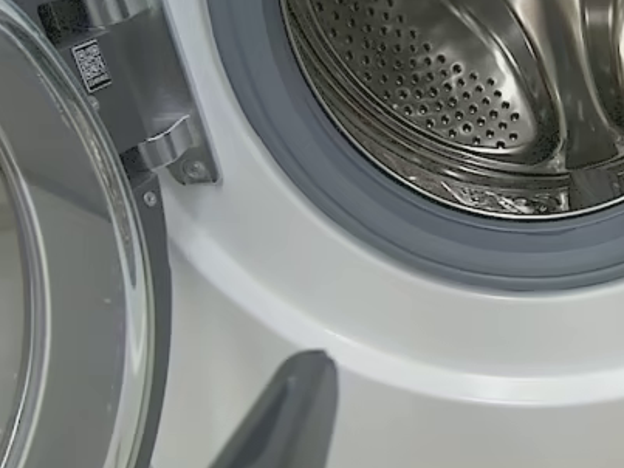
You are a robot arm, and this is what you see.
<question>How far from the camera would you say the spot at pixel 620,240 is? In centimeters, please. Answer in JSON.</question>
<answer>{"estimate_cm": 41.8}</answer>
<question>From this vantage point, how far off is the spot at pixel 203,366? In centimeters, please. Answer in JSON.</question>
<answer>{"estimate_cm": 50.0}</answer>
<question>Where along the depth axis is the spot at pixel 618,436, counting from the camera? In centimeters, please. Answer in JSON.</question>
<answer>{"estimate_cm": 47.0}</answer>
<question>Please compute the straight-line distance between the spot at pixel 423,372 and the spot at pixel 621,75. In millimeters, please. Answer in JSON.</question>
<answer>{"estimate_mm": 374}</answer>
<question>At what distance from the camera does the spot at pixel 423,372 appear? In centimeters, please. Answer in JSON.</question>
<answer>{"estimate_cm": 48.7}</answer>
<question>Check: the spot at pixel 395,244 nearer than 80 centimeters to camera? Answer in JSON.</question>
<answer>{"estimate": true}</answer>
